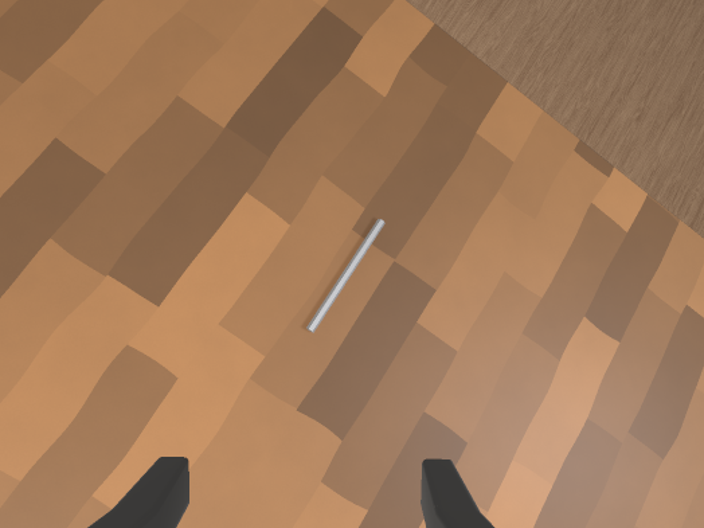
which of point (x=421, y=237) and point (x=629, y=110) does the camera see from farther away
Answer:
point (x=629, y=110)
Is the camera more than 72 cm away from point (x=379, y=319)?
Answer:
no
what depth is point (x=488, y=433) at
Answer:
around 36.6 cm
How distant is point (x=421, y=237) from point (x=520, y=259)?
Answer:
around 7.2 cm
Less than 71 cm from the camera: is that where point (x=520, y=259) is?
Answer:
yes
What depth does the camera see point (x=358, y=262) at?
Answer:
around 36.1 cm
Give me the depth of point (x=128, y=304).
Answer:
around 32.7 cm
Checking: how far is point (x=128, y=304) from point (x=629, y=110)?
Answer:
around 166.9 cm
